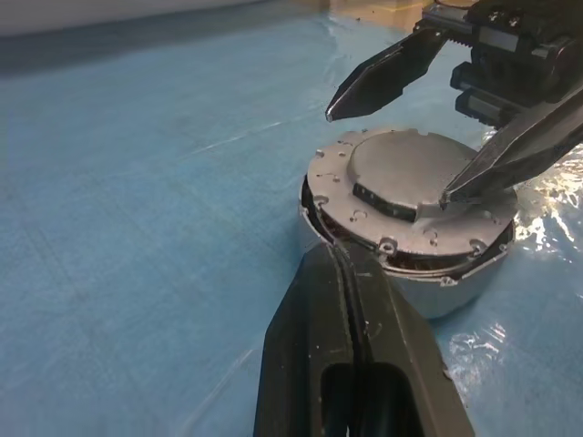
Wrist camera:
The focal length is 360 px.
Prompt: distance from the squat silver motor housing at x=455, y=287 to point x=547, y=309? No need to be exact.
Response: Approx. 65 mm.

Prompt: Could you estimate how far the squat silver motor housing at x=455, y=287 is from the camera? No need to be exact.
Response: Approx. 131 mm.

Prompt: Give me the depth of point x=33, y=353. No need to be exact.
Response: Approx. 137 mm.

Prompt: Please estimate how far point x=33, y=353 lies from point x=446, y=206. No need to be exact.
Response: Approx. 169 mm.

